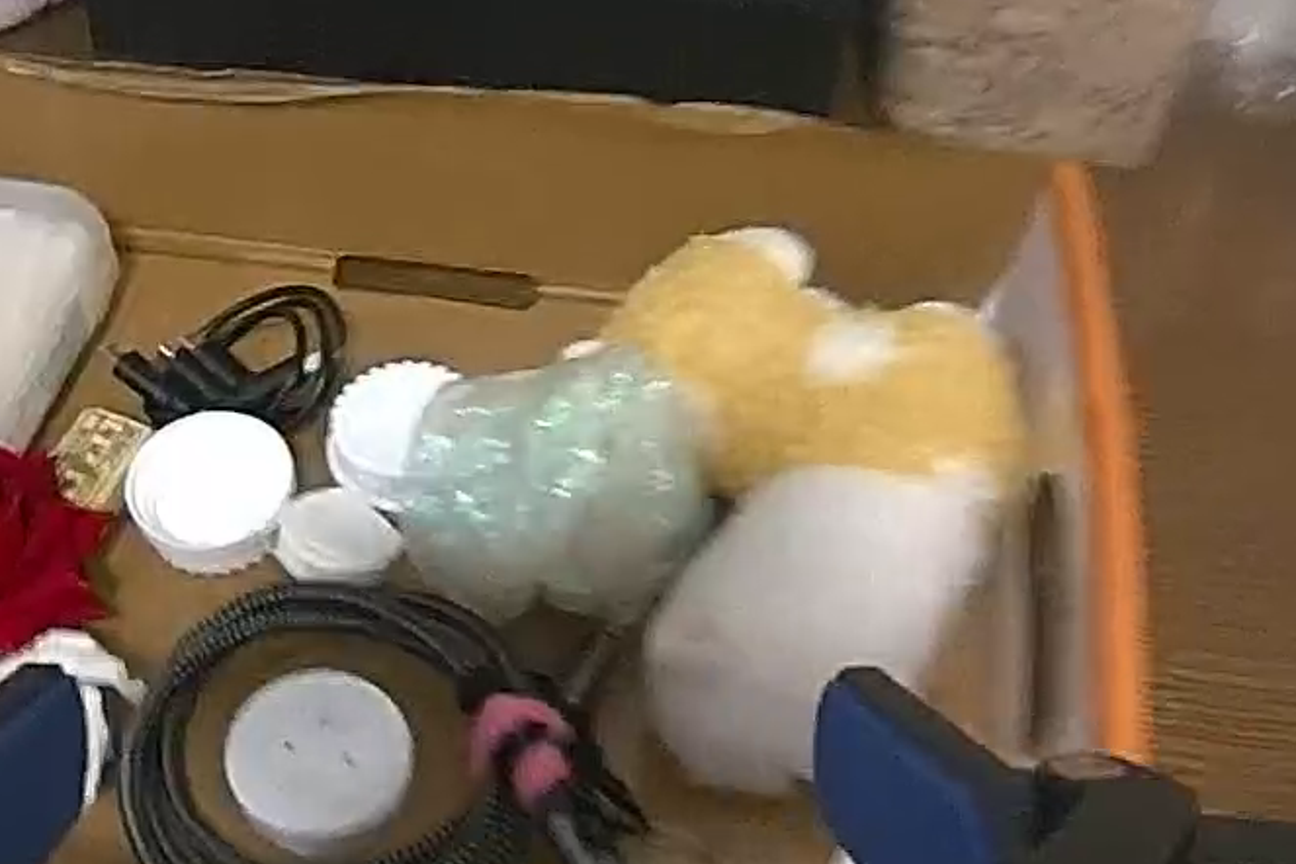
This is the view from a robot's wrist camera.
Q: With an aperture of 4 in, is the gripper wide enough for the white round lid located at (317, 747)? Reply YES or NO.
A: YES
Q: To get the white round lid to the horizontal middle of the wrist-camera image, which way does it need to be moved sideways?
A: Right
